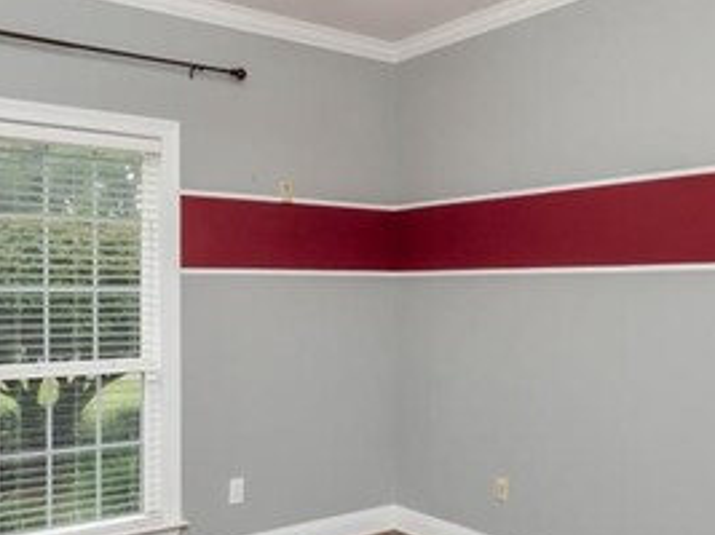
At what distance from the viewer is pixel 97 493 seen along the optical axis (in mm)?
3313

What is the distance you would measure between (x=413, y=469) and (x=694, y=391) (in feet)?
5.22

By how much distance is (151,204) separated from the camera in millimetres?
3519

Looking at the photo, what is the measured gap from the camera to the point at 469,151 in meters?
4.15

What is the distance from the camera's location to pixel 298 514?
13.0ft

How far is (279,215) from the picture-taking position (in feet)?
13.0

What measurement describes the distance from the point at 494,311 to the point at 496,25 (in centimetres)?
141

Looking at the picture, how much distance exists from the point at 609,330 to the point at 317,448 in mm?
1544

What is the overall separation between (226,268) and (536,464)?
1.74 m

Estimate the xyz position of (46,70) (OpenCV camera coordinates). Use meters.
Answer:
(-1.33, -0.83, 3.19)

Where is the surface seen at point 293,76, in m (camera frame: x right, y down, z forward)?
(-0.35, -0.98, 4.06)

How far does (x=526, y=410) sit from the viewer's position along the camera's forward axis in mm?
3815

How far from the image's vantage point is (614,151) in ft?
11.7

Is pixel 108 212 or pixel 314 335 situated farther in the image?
pixel 314 335

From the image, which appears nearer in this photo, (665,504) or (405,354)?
(665,504)

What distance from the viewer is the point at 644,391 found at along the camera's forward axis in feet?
11.2

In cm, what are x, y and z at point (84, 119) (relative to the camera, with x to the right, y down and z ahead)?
(-119, -64, 326)

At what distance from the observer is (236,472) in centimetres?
371

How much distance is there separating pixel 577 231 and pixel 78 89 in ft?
7.50

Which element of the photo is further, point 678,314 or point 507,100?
point 507,100

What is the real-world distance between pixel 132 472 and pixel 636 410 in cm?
222
